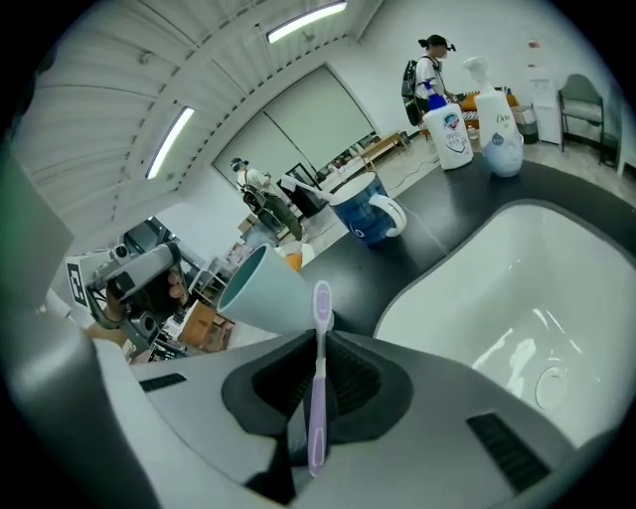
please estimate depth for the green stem I don't see a green stem.
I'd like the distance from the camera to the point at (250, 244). about 11.7ft
